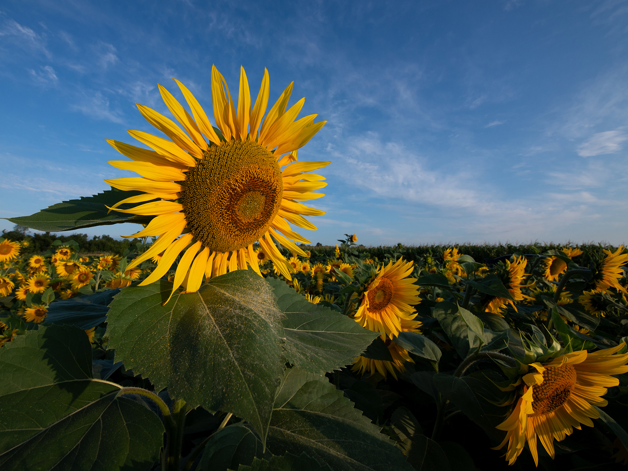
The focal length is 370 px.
Which is at less depth: the large green leaf at pixel (x=205, y=343) or the large sunflower at pixel (x=221, y=181)? Answer in a sentence. -> Depth-wise, of the large green leaf at pixel (x=205, y=343) and the large sunflower at pixel (x=221, y=181), the nearer is the large green leaf.
What would you say the width of the large sunflower at pixel (x=221, y=181) is? Answer in a sentence. -> For the large sunflower at pixel (x=221, y=181), the width is 24.0 centimeters.
For my lab report, what is the width of the sunflower center disc at pixel (x=232, y=195)? Answer in a sentence. -> The estimated width of the sunflower center disc at pixel (x=232, y=195) is 12.4 centimeters.
